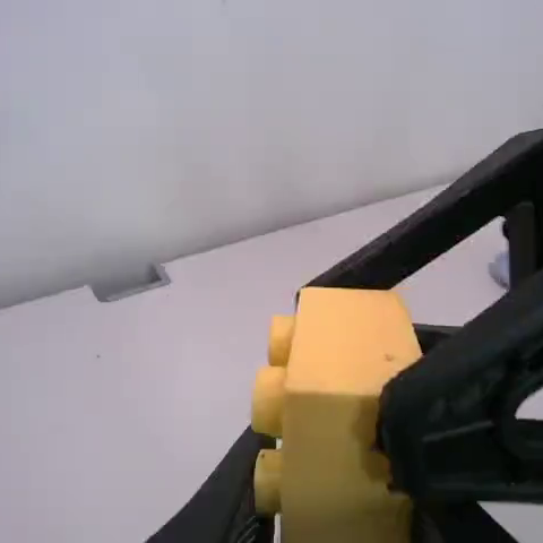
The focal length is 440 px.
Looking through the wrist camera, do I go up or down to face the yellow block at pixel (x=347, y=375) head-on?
up
